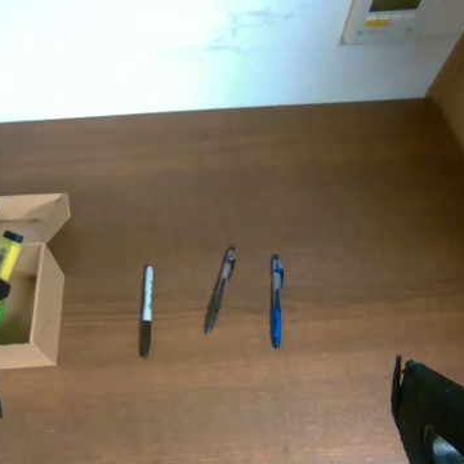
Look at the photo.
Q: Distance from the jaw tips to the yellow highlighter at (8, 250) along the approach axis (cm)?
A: 33.5
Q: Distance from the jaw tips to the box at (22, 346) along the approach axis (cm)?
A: 30.4
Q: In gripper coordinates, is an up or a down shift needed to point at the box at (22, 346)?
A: down
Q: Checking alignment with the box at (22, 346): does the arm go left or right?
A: left
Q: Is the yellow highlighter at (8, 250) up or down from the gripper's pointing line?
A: down
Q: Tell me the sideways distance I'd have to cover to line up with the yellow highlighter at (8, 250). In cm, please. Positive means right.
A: -20.7
